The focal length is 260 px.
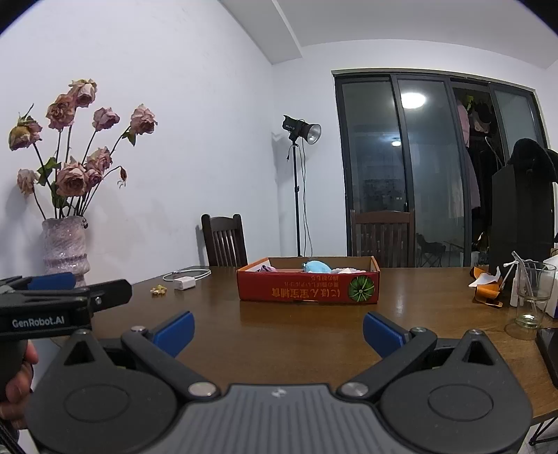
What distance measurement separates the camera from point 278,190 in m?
2.27

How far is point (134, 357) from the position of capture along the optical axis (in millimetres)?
70

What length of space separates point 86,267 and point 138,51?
85.4 cm

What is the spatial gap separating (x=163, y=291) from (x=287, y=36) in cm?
227.8

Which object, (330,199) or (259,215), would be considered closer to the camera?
(259,215)

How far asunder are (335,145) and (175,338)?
227.1cm

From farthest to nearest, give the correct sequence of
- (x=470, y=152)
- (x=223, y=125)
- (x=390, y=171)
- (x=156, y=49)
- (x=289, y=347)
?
1. (x=470, y=152)
2. (x=390, y=171)
3. (x=223, y=125)
4. (x=156, y=49)
5. (x=289, y=347)

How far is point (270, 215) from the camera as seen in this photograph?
7.005 ft

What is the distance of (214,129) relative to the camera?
1.28 meters

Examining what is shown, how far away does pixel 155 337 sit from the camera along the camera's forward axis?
3.65 inches

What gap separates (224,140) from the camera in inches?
55.04

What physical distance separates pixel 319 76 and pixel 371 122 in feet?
2.18

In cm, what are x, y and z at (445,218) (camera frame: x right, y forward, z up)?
(149.8, 198.5, 30.7)

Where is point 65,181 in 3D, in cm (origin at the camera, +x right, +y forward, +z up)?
(-40.6, 35.1, 13.4)

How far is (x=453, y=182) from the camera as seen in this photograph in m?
1.90

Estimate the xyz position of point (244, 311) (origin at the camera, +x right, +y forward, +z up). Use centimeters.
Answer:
(-7.5, 53.2, -12.3)

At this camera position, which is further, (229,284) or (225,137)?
(225,137)

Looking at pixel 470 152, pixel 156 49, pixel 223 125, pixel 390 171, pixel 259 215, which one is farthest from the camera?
pixel 470 152

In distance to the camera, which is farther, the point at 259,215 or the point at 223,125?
the point at 259,215

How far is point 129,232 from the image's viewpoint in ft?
2.60

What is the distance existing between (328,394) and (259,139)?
81.53 inches

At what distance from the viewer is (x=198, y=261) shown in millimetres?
1196

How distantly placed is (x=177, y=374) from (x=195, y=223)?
1184 mm
